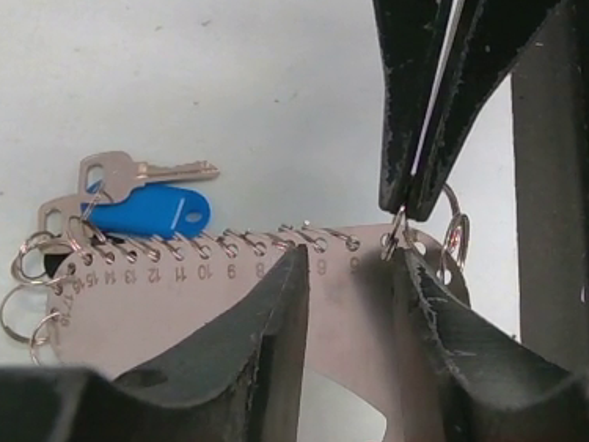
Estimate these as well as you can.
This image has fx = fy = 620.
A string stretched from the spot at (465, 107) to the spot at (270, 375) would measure 7 cm.
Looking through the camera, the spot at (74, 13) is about 27 cm away.
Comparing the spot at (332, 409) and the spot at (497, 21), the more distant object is the spot at (332, 409).
